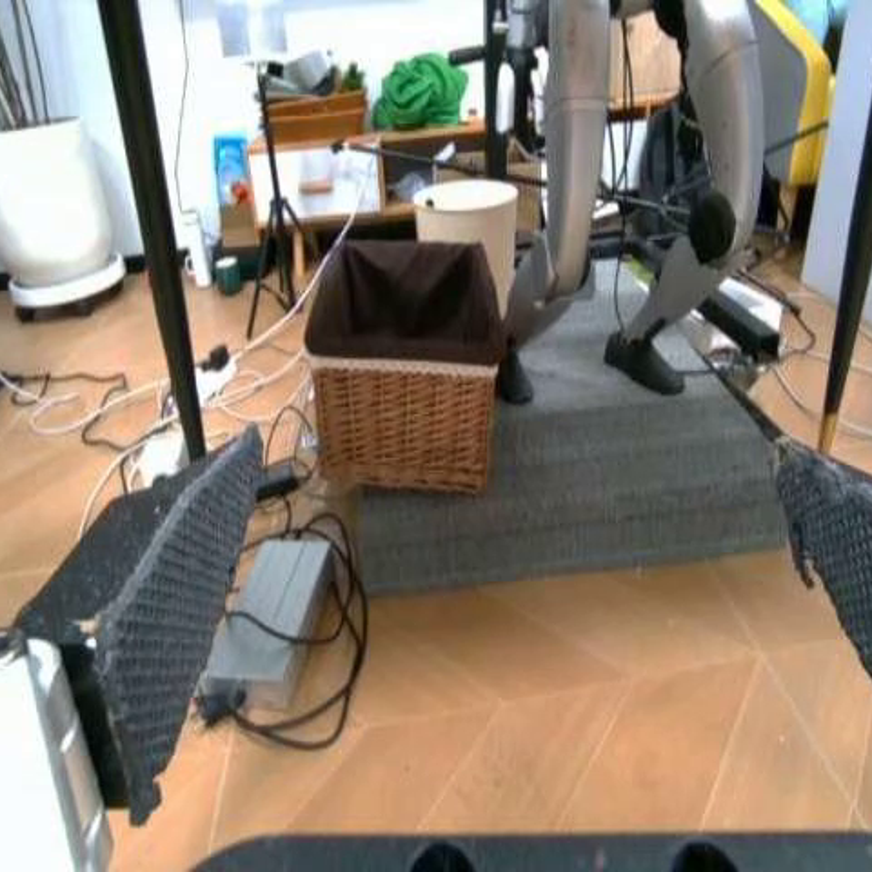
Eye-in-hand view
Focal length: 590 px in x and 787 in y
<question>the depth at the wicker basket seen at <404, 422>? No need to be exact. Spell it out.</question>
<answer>Ninety-seven centimetres.</answer>
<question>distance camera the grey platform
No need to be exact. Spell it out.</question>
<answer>One hundred three centimetres.</answer>
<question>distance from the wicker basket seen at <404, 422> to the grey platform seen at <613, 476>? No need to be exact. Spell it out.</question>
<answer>Thirty-seven centimetres.</answer>
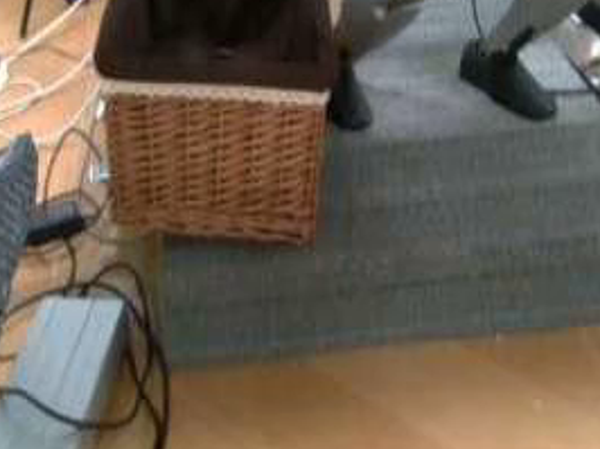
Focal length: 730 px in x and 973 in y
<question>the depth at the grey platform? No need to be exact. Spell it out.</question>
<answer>One hundred six centimetres.</answer>
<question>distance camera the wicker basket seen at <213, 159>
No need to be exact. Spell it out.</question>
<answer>Ninety-nine centimetres.</answer>
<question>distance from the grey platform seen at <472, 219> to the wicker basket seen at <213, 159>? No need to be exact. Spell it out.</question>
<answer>Thirty-eight centimetres.</answer>
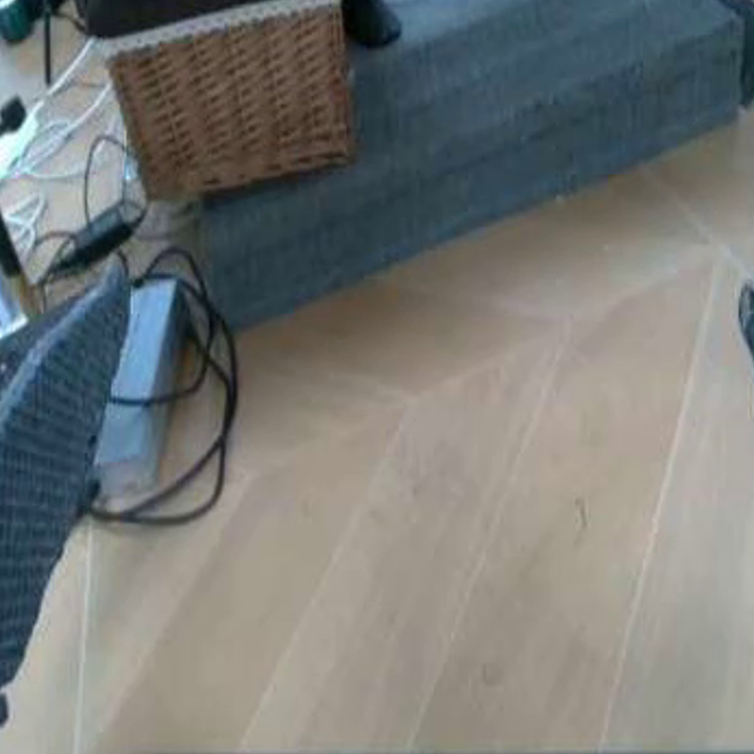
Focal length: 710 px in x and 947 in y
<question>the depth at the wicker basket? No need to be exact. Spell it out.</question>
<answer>Ninety centimetres.</answer>
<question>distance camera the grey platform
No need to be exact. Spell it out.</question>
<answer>Ninety-seven centimetres.</answer>
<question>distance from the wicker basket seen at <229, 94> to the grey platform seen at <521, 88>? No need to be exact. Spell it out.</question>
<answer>Forty centimetres.</answer>
